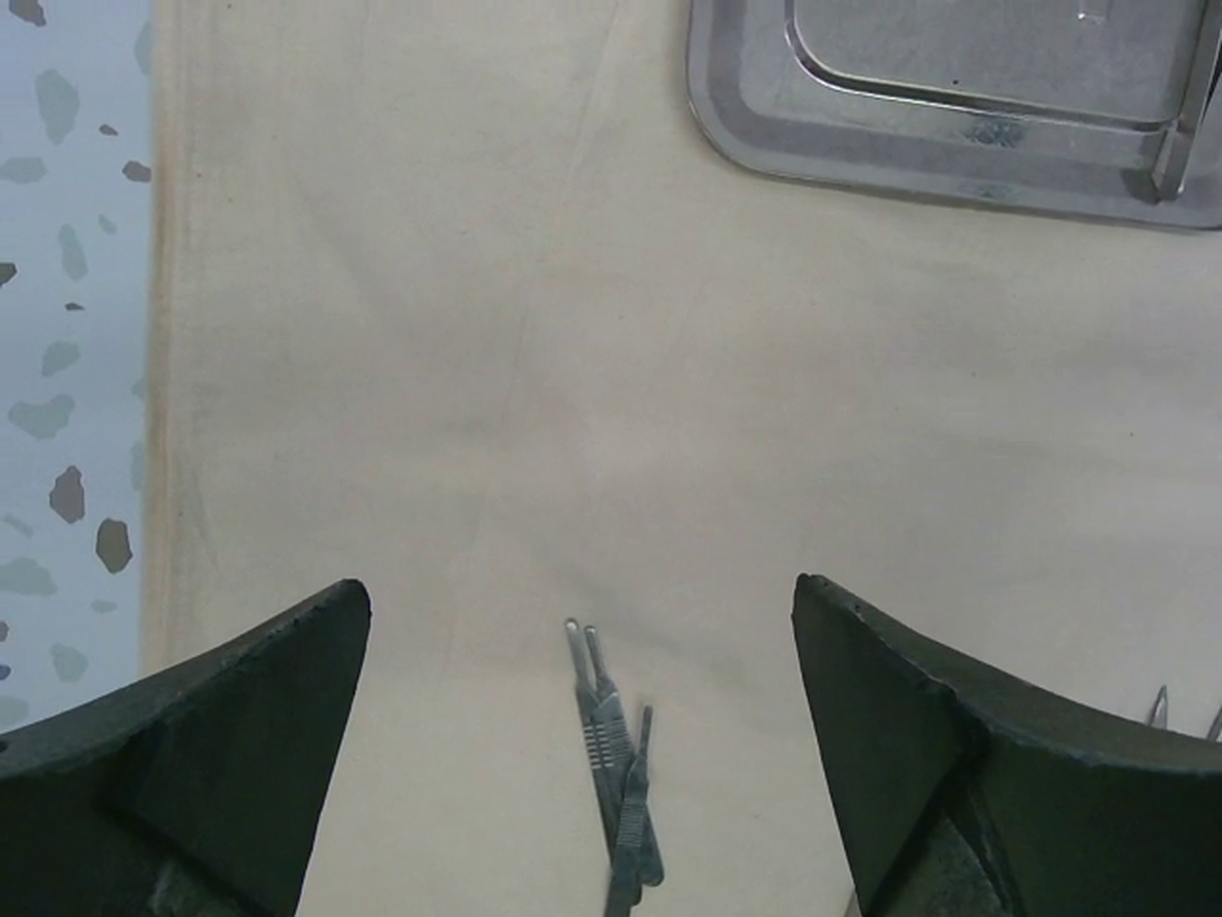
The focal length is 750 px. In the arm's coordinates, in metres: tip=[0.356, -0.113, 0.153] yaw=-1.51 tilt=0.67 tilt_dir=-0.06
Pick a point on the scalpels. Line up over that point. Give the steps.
Scalpels: at (615, 774)
Spot straight below the gripper: (561, 465)
Error right in the image ≈ 0.021 m
Error up in the image ≈ -0.132 m
Image right, in the arm's axes = (cos(yaw), sin(yaw)) = (cos(-1.51), sin(-1.51)) = (0.061, -0.998)
Image up, in the arm's axes = (-sin(yaw), cos(yaw)) = (0.998, 0.061)
Move = error right × image right + error up × image up = 0.021 × (0.061, -0.998) + (-0.132) × (0.998, 0.061) = (-0.130, -0.029) m
New position = tip + move = (0.356, -0.113) + (-0.130, -0.029) = (0.226, -0.142) m
Distance to move = √((-0.130)² + (-0.029)²) = 0.133 m
Lined up before moving (within 0.02 m)? 0.133 ≥ 0.02, so no
